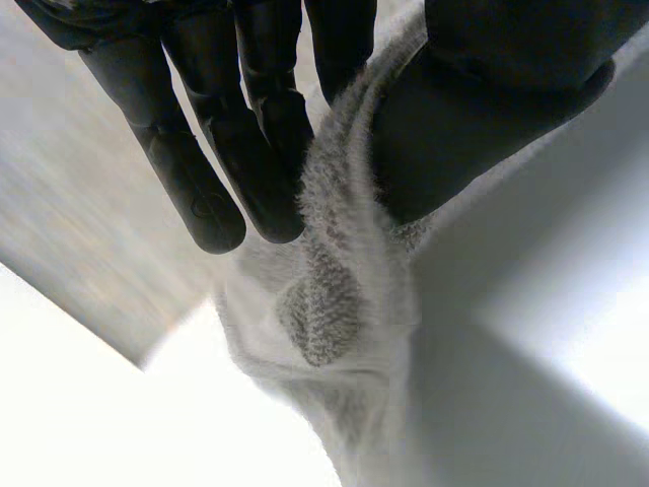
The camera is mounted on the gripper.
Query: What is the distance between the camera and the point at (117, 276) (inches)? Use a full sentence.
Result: The point at (117, 276) appears at a camera distance of 23.4 inches.
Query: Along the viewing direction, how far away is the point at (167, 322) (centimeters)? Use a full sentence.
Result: Along the camera's viewing axis, the point at (167, 322) is 62.9 centimeters out.
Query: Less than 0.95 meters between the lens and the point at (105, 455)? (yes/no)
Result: yes
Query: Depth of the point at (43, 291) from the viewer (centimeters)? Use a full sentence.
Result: The distance from the camera to the point at (43, 291) is 57.3 centimeters.
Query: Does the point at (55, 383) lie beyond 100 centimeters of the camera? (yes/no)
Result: no
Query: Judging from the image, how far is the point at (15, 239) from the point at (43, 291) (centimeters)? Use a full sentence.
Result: distance from the point at (15, 239) to the point at (43, 291) is roughly 8.1 centimeters
